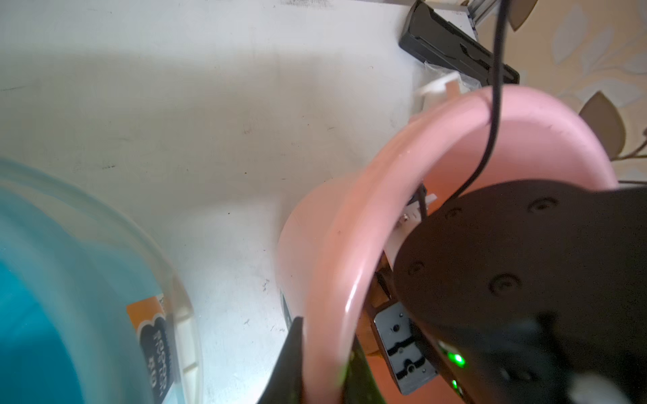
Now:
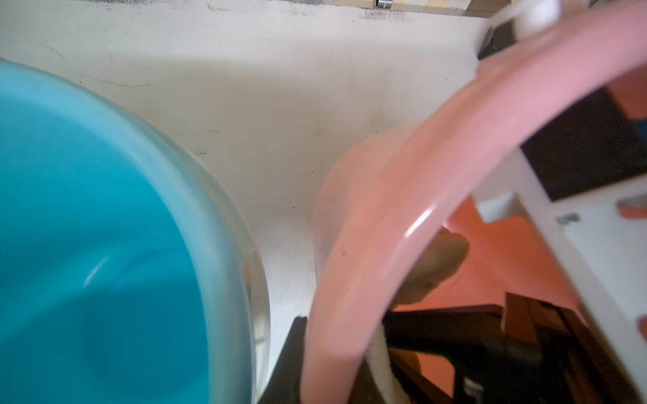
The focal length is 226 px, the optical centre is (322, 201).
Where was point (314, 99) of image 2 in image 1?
[240, 94]
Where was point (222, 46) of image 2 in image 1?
[119, 37]
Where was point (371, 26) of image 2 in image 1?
[294, 12]
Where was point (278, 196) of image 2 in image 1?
[211, 203]
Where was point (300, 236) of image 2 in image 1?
[240, 242]
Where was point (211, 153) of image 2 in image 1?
[123, 165]
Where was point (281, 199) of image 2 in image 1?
[214, 206]
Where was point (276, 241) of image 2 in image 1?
[214, 251]
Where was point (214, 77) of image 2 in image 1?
[114, 75]
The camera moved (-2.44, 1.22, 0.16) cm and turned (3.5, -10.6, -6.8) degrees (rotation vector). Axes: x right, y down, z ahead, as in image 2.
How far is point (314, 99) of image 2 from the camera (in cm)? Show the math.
In image 1: (240, 94)
Lens distortion: small, but non-square pixels can throw off triangulation
Estimated depth ≈ 30.8 cm
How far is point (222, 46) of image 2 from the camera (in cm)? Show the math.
In image 1: (119, 37)
Lens distortion: small, but non-square pixels can throw off triangulation
Estimated depth ≈ 30.5 cm
